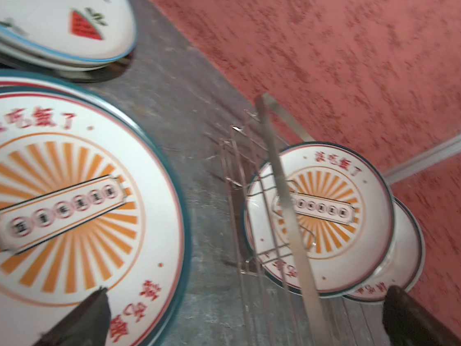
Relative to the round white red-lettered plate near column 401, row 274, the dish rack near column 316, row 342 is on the left in the image.
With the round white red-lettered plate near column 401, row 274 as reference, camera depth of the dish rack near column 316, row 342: closer.
